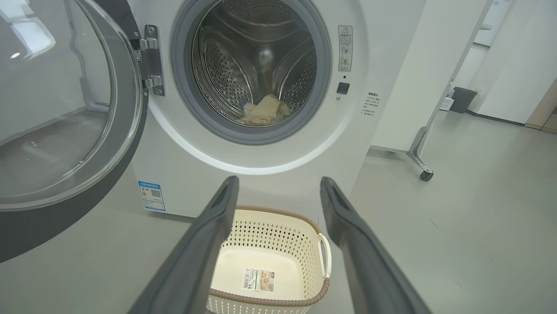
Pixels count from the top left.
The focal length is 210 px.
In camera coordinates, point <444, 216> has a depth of 85.9 centimeters.
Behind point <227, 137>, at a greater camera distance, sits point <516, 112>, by 191.4 centimeters.
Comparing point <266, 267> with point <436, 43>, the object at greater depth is point <436, 43>.
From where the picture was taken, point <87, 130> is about 32.9 centimeters away.
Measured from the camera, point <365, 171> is 106.8 centimeters away.
